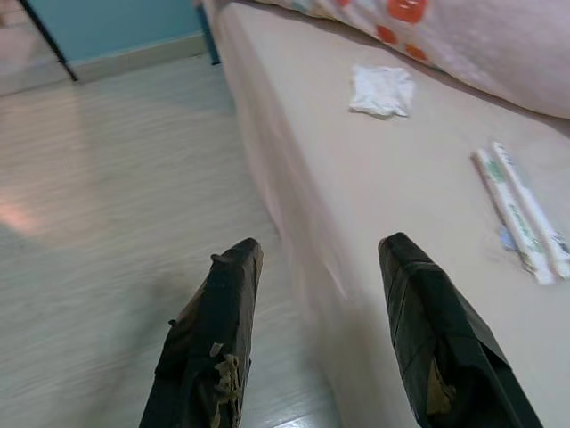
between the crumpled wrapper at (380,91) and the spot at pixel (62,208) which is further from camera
The spot at pixel (62,208).
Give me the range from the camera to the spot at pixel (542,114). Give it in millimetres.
378mm.
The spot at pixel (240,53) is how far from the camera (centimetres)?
53.4cm.
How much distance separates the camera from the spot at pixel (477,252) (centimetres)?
30.8cm.
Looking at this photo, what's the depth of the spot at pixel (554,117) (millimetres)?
370mm.
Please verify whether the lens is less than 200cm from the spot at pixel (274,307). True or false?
True.
